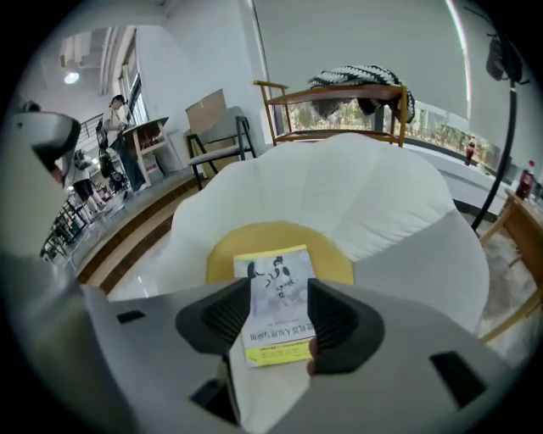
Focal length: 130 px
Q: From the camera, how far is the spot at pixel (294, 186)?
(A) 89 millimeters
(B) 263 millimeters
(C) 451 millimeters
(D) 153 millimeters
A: C
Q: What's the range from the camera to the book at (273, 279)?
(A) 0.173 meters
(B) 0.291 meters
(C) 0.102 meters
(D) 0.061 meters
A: B
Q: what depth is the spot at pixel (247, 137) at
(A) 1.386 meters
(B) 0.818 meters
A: B
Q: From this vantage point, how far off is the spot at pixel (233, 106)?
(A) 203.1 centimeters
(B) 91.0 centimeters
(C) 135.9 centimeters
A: B
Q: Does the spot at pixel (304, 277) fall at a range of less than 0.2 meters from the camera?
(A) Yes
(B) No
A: B
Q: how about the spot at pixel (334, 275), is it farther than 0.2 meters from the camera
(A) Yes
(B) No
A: A
